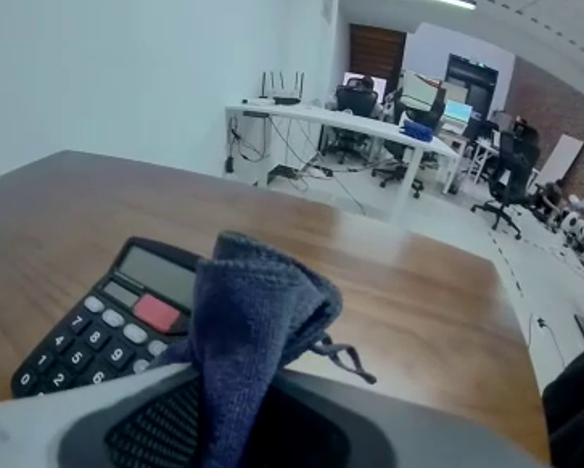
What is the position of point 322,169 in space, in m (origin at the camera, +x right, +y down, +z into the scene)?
(0.343, -0.698, 2.672)

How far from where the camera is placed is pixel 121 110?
0.651 m

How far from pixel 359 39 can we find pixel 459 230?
4392mm

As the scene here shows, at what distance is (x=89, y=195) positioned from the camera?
29.6cm

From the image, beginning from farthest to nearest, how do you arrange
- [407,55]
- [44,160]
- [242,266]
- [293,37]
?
[407,55] > [293,37] > [44,160] > [242,266]

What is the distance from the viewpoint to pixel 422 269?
28.4 cm

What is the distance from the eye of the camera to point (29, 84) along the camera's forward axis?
0.336 m

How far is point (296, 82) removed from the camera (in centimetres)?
155.1

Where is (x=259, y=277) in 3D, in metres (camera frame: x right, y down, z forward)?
(-0.011, 0.015, 0.080)

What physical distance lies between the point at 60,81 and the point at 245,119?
1.051 metres

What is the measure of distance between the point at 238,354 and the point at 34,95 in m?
0.801

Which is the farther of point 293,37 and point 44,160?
point 293,37

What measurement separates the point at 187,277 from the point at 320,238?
18.2 centimetres

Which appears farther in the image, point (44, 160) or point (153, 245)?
point (44, 160)

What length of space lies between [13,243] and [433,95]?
2.733 metres

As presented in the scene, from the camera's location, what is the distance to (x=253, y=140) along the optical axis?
1475 millimetres

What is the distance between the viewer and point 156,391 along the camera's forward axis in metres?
0.060

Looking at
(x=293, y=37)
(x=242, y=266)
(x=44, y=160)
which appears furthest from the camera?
(x=293, y=37)

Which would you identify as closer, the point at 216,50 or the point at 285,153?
the point at 216,50

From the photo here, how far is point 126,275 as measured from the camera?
5.88 inches

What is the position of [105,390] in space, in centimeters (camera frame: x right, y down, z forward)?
(-5.7, 5.1, 5.4)

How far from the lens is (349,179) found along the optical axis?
8.668 ft

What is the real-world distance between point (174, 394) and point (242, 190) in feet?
1.110
